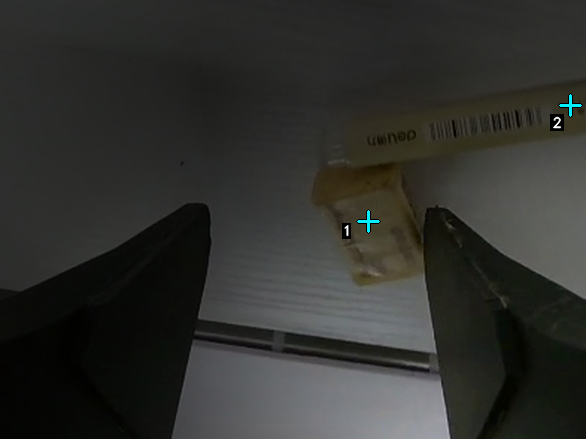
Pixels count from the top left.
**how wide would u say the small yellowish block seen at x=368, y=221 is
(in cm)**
2.1 cm.

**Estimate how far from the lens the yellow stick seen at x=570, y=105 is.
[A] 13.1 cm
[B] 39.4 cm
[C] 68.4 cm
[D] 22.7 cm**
A

